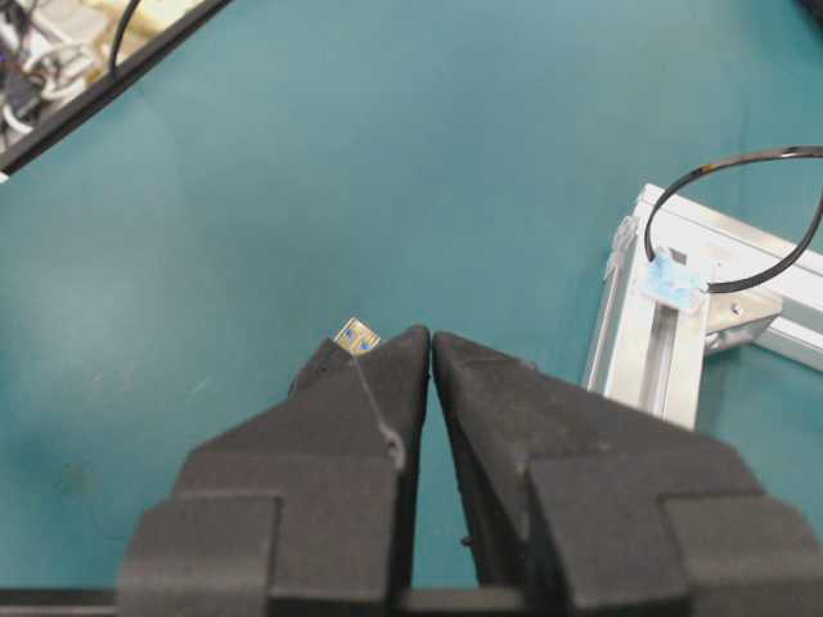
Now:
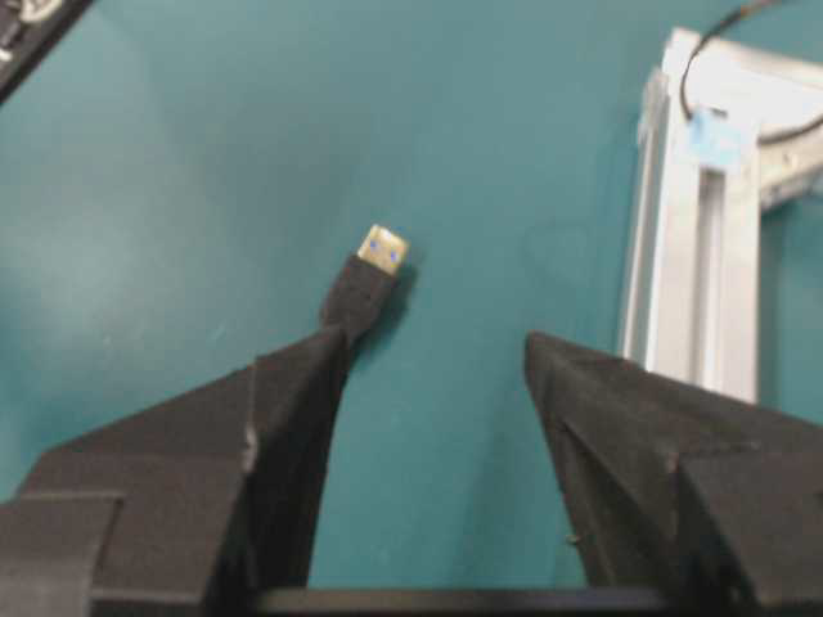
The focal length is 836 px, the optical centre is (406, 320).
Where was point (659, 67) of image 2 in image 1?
[630, 215]
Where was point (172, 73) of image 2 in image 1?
[197, 155]
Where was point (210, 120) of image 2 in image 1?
[224, 199]
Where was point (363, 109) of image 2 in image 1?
[363, 211]
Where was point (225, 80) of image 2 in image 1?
[243, 167]
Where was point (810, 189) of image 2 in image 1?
[754, 340]
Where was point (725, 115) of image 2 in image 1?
[684, 260]
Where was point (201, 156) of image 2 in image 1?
[211, 229]
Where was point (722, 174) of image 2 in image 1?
[675, 311]
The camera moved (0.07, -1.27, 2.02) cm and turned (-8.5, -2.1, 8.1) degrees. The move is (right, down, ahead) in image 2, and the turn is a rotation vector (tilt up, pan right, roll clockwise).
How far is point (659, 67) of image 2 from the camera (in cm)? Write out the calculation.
Same point in image 1: (630, 215)
Lens distortion: small
With the camera's turn undone = (630, 215) rotated by (8.5, 2.1, -8.1) degrees = (644, 50)
Parallax in y = 50 - 67 = -17 px
Pixels from centre = 50 - 320 = -270 px
Depth = (focal length * move down - pixels from centre * move ahead) / parallax = (836 * (-1.27) - (-270) * 2.02) / (-17) = (-1061.72 - (-545.4)) / (-17) = -516.32 / (-17) = 30.4 cm
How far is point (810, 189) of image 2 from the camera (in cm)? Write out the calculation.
Same point in image 1: (754, 340)
Lens distortion: small
With the camera's turn undone = (754, 340) rotated by (8.5, 2.1, -8.1) degrees = (785, 162)
Parallax in y = 162 - 189 = -27 px
Pixels from centre = 162 - 320 = -158 px
Depth = (focal length * move down - pixels from centre * move ahead) / parallax = (836 * (-1.27) - (-158) * 2.02) / (-27) = (-1061.72 - (-319.16)) / (-27) = -742.56 / (-27) = 27.5 cm
